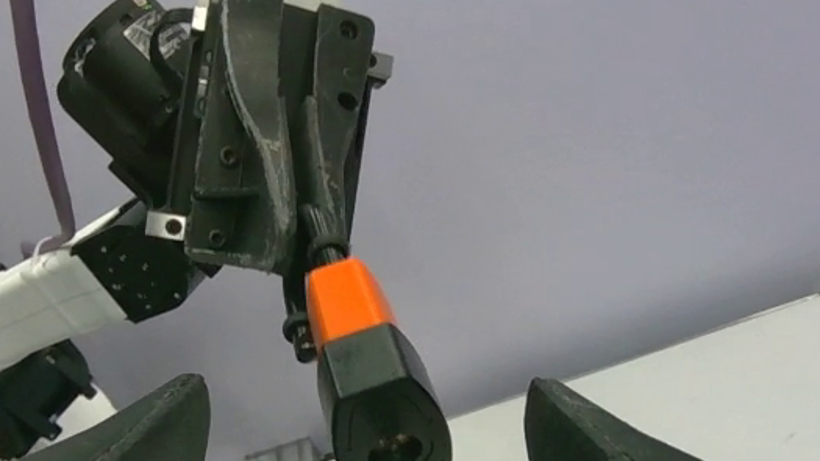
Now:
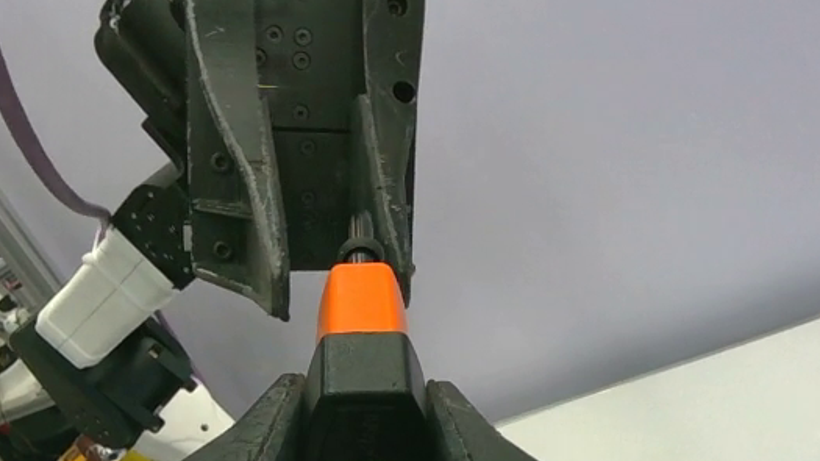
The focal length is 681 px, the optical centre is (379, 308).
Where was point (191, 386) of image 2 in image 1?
[90, 393]
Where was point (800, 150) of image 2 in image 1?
[673, 189]
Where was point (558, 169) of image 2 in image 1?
[460, 193]
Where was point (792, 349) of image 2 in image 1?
[663, 368]
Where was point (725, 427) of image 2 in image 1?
hidden
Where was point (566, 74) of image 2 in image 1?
[470, 105]
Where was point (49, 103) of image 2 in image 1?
out of view
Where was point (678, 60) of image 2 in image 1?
[571, 100]
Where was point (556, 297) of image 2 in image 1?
[454, 315]
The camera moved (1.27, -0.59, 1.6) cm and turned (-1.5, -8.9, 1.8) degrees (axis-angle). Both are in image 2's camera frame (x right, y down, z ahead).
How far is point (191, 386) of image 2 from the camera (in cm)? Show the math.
Match in image 1: (90, 393)
Lens distortion: small
Corrected for the turn = (90, 393) rotated by (1.5, 8.9, -1.8) degrees = (211, 378)
Parallax in x = 211 - 191 = 20 px
Pixels from centre = 211 - 379 = -168 px
Depth = (focal length · move right - pixels from centre · move ahead) / parallax = (681 · 1.27 - (-168) · 1.6) / 20 = (864.87 - (-268.8)) / 20 = 1133.67 / 20 = 56.7 cm
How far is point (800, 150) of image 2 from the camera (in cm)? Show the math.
Match in image 1: (673, 189)
Lens distortion: small
Corrected for the turn = (673, 189) rotated by (1.5, 8.9, -1.8) degrees = (806, 148)
Parallax in x = 806 - 800 = 6 px, too small to triangulate
Depth by eye ≈ 73.1 cm
